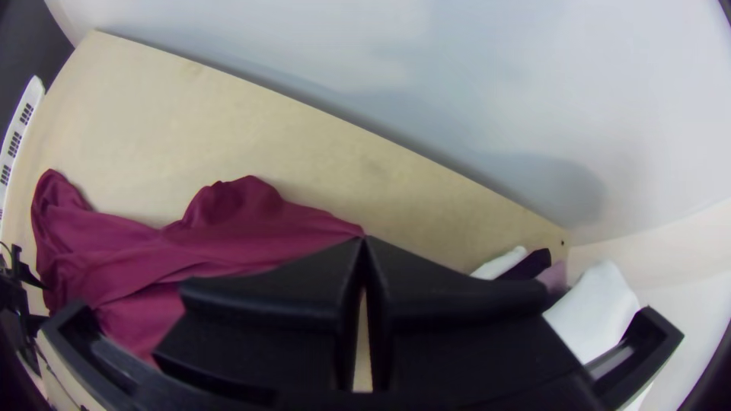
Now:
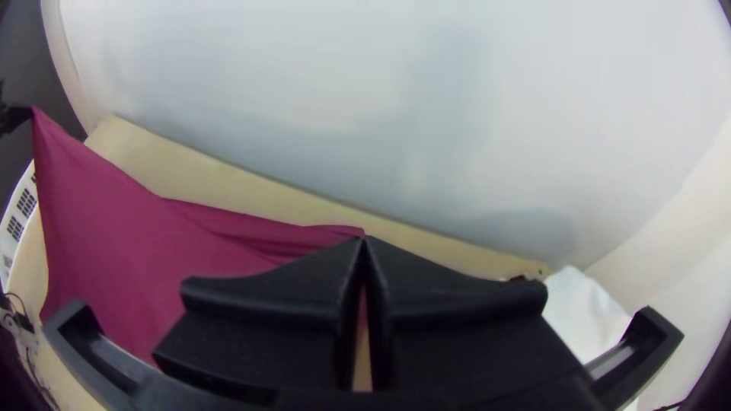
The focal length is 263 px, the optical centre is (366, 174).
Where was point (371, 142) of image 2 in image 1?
[377, 32]
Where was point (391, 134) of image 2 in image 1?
[406, 22]
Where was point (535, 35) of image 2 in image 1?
out of view
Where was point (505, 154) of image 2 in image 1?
[561, 84]
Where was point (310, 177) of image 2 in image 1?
[297, 77]
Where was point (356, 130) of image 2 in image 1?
[356, 13]
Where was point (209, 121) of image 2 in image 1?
[182, 16]
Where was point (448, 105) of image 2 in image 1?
out of view
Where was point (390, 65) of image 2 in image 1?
out of view
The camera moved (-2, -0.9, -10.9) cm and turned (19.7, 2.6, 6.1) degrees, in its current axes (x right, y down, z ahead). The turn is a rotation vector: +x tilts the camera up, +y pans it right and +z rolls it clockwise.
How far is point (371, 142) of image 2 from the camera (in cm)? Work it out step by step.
In image 1: (377, 32)
Lens distortion: too large to triangulate
Depth ≈ 38.6 cm
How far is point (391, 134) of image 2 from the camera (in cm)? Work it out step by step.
In image 1: (406, 22)
Lens distortion: too large to triangulate
Depth ≈ 36.5 cm
